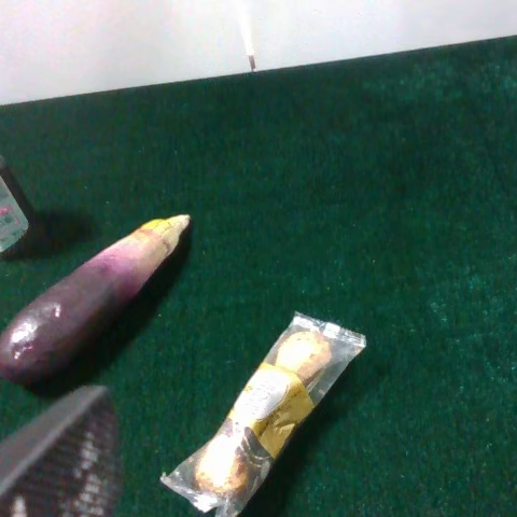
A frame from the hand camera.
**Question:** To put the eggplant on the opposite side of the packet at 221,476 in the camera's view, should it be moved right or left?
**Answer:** right

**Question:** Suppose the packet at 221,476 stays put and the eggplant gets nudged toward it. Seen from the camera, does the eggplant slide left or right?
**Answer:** right

